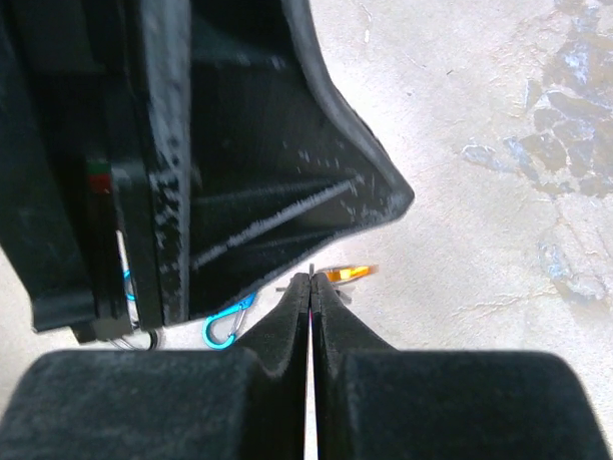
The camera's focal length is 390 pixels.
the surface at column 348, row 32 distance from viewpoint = 280 millimeters.
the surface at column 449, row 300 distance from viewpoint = 237 millimeters.
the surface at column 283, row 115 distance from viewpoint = 80 millimeters.
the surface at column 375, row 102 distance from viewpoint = 267 millimeters.
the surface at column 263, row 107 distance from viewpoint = 77 millimeters.
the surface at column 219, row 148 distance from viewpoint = 78 millimeters.
